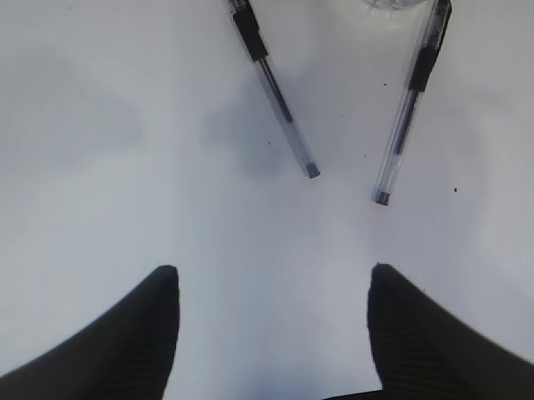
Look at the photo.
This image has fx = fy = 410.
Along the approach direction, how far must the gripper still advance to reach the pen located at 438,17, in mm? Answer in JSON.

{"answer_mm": 210}

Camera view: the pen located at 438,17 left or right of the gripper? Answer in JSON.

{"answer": "right"}

